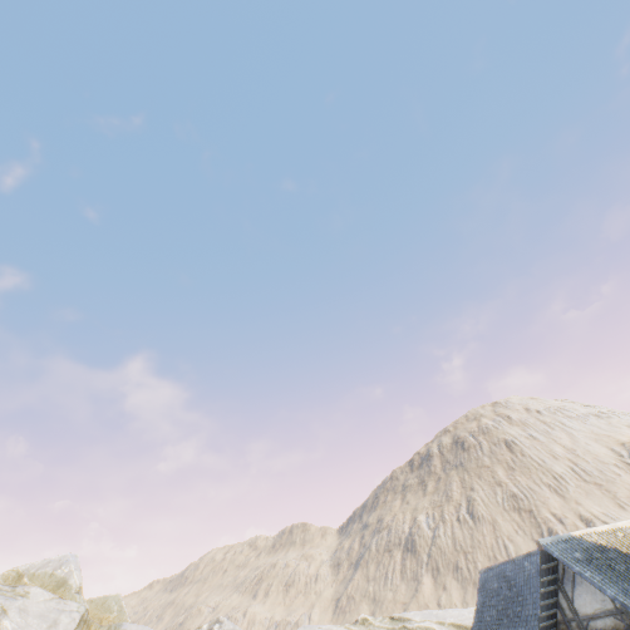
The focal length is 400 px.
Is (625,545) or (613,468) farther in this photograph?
(613,468)

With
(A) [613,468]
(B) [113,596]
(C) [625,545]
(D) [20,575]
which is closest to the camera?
(C) [625,545]

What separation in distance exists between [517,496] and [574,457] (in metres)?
15.8

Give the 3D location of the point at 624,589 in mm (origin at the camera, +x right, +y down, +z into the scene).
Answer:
(9472, 8520, 12102)

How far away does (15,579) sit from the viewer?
21164 millimetres

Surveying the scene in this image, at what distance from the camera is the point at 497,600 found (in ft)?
58.8

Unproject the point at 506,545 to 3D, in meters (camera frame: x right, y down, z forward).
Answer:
(31.03, 38.03, 64.10)

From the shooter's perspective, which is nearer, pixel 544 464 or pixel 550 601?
pixel 550 601

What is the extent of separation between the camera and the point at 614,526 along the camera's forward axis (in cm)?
1529

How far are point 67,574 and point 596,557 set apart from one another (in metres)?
26.5

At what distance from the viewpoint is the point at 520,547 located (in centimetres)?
6267

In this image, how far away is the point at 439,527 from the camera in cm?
7583

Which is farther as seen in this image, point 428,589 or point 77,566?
point 428,589

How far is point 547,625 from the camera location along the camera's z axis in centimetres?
1390

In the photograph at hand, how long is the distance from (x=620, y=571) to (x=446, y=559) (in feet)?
219

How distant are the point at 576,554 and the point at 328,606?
8075cm

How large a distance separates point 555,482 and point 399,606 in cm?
3590

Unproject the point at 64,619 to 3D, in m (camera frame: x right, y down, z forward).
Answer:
(-12.97, 15.85, 19.45)

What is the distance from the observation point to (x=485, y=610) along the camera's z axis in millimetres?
18259

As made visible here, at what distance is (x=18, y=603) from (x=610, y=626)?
25.1m

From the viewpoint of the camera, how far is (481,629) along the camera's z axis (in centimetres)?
1769

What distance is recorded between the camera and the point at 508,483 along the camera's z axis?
255 ft

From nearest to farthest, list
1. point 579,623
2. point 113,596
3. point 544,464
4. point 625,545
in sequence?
point 579,623, point 625,545, point 113,596, point 544,464
